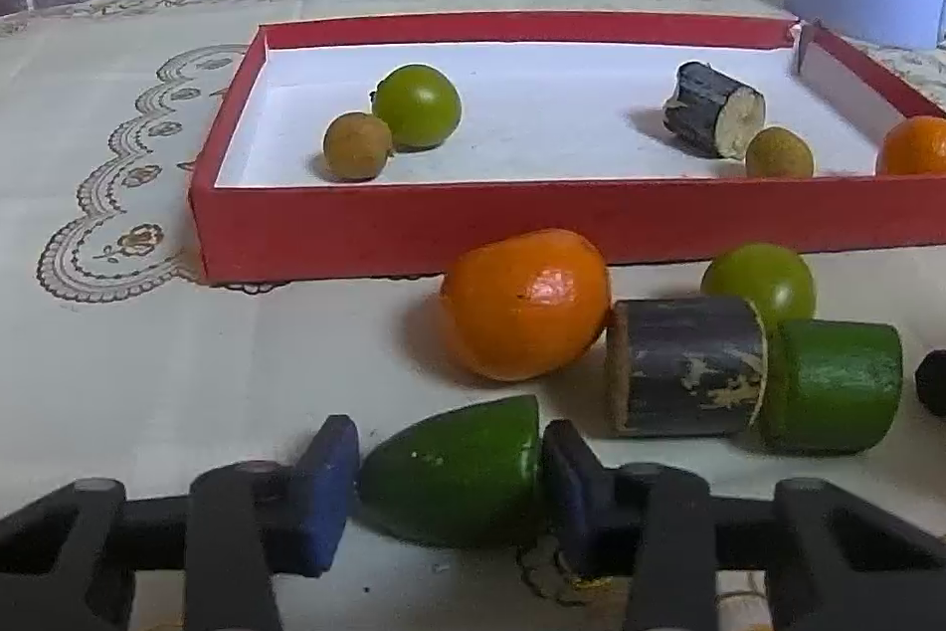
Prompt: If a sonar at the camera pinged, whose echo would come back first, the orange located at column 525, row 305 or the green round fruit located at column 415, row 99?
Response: the orange

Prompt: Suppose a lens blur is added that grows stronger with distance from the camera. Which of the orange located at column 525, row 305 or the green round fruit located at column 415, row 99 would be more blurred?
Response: the green round fruit

